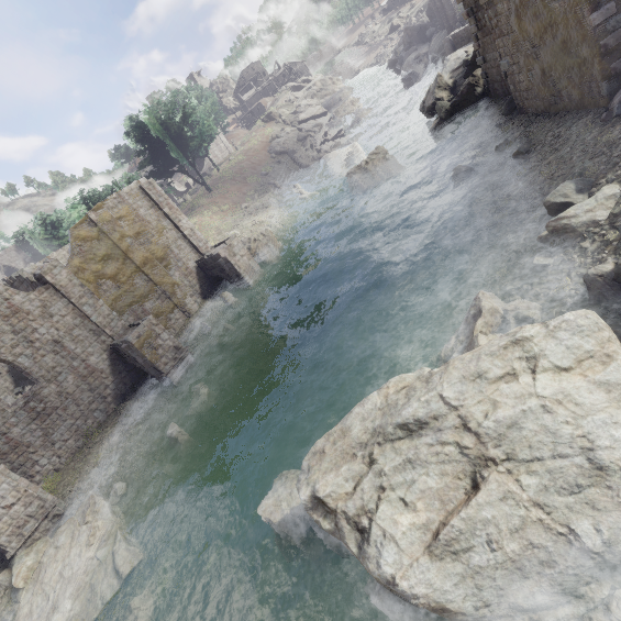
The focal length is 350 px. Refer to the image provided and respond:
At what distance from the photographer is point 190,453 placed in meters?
15.9

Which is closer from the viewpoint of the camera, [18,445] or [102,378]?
[18,445]

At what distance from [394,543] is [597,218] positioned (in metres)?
9.98

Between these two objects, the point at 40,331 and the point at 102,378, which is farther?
the point at 102,378

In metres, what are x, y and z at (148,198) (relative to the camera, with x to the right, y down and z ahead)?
(-12.12, -8.38, 26.14)

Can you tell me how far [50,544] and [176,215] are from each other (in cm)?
2138

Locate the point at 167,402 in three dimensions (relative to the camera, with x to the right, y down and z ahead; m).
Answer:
(-8.16, 5.25, 19.81)

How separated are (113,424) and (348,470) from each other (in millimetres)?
17994

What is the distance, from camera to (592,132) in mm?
12472

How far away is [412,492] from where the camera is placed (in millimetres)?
6658

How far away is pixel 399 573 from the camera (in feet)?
20.3

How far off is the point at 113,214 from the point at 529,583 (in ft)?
88.9

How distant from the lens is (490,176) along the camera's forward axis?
1625cm

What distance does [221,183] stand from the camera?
48.9m

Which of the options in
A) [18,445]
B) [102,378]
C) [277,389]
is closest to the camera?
[277,389]

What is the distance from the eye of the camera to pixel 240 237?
110 feet

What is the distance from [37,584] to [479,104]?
33545mm

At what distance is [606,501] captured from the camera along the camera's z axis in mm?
5785

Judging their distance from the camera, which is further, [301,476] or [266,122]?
[266,122]

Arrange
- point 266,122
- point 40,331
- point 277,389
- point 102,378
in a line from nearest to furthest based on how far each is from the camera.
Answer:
point 277,389, point 40,331, point 102,378, point 266,122

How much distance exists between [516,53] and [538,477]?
1781cm

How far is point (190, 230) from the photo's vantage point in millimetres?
27861

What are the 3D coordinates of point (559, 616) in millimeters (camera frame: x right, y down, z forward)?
(4116, 5055, 5855)
